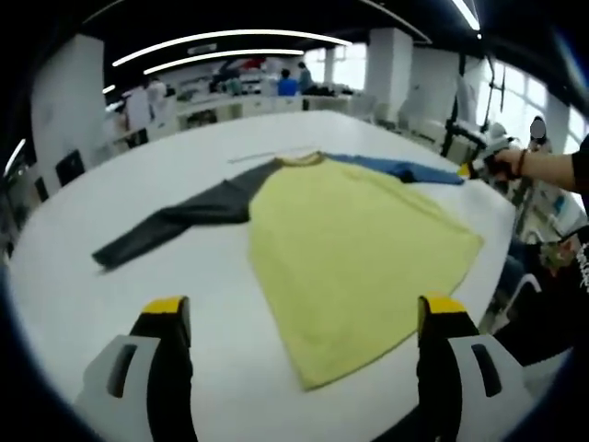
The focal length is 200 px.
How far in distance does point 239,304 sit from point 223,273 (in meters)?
0.05

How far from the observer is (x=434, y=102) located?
3081 mm

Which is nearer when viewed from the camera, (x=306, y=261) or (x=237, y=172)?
(x=306, y=261)

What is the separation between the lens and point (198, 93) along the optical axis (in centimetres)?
441.8

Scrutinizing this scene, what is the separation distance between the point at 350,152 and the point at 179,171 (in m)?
0.48

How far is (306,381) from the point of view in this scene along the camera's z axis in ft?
0.40

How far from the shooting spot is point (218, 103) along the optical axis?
1.97m

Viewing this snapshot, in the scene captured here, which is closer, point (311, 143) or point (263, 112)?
point (311, 143)

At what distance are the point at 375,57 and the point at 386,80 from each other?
71.2cm

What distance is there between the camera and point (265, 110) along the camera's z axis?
6.886 ft

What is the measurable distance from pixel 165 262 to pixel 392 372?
29.8cm

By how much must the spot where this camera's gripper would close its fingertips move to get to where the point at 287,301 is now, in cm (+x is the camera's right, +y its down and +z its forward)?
(-1.2, 3.8, 6.5)

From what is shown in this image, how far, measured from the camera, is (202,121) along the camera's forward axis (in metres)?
3.82

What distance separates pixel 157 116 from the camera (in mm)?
1522

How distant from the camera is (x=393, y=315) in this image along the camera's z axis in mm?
171

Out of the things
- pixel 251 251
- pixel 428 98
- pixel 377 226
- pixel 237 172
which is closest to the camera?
pixel 251 251

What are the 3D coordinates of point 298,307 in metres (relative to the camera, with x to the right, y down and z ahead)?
(-0.003, 0.092, 0.184)

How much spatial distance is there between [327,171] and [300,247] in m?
0.22

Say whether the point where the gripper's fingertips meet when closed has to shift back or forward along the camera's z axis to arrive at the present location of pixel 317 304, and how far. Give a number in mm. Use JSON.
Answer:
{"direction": "forward", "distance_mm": 62}

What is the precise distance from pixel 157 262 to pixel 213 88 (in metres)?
6.32

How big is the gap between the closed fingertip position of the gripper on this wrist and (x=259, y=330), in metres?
0.08

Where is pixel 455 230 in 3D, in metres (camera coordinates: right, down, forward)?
(0.276, 0.026, 0.272)

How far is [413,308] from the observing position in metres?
0.17

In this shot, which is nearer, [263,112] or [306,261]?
[306,261]

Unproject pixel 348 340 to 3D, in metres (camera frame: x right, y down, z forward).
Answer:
(0.044, 0.117, 0.155)

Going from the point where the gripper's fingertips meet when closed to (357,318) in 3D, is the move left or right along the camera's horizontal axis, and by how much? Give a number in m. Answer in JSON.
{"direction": "right", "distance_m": 0.059}

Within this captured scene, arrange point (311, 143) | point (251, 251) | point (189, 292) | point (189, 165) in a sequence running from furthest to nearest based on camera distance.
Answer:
1. point (311, 143)
2. point (189, 165)
3. point (251, 251)
4. point (189, 292)
